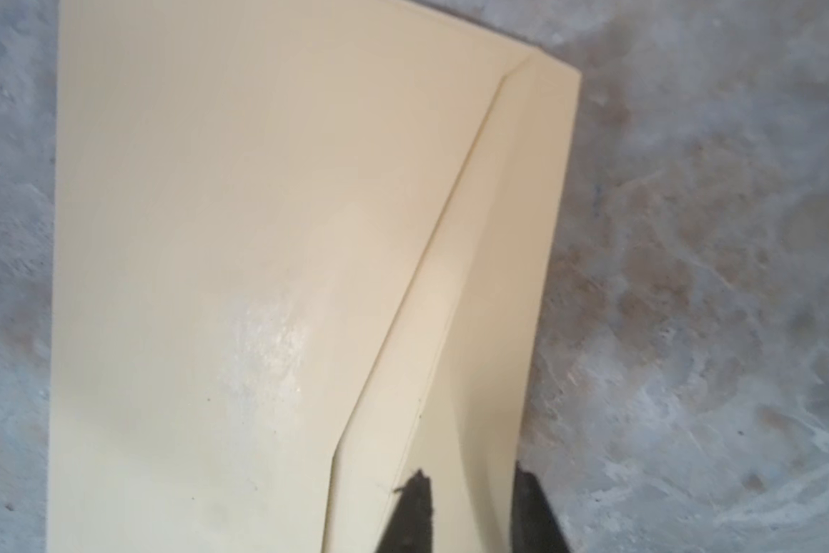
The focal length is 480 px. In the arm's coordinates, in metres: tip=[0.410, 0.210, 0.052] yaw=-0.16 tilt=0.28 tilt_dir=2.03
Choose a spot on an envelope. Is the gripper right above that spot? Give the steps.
Envelope: at (311, 144)
Spot straight below the gripper: (485, 406)
Offset right in the picture ≈ -0.042 m
Offset up in the picture ≈ 0.063 m
Picture right, in the arm's axes = (cos(yaw), sin(yaw)) = (cos(-0.16), sin(-0.16)) = (0.987, -0.159)
Picture up, in the arm's axes = (-sin(yaw), cos(yaw)) = (0.159, 0.987)
Move = offset right × picture right + offset up × picture up = -0.042 × (0.987, -0.159) + 0.063 × (0.159, 0.987) = (-0.031, 0.069) m
Target = tip + move = (0.410, 0.210) + (-0.031, 0.069) = (0.379, 0.279) m
Length of the move = √((-0.031)² + 0.069²) = 0.076 m
Lined up (within 0.02 m)? 0.076 ≥ 0.02, so no
